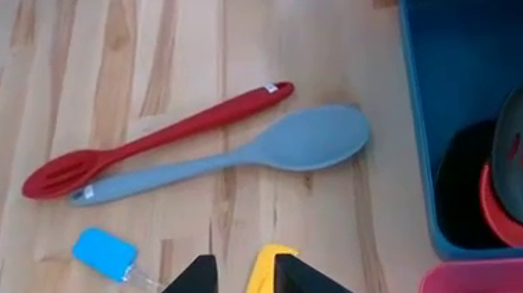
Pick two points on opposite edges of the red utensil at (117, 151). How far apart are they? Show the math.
Actual span ~ 26.7 cm
Edge pixels: (22, 192), (283, 81)
Span in pixels = sqrt((283 - 22)**2 + (192 - 81)**2) = 284 px
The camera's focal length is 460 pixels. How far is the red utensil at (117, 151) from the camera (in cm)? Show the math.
Distance = focal length * actual span / span in pixels = 460 * 26.7 / 284 = 43.2 cm
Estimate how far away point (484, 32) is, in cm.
37.5
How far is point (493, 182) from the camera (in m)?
0.288
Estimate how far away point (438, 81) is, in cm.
37.1
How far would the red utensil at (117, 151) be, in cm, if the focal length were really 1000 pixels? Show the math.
Distance = focal length * actual span / span in pixels = 1000 * 26.7 / 284 = 94.0 cm
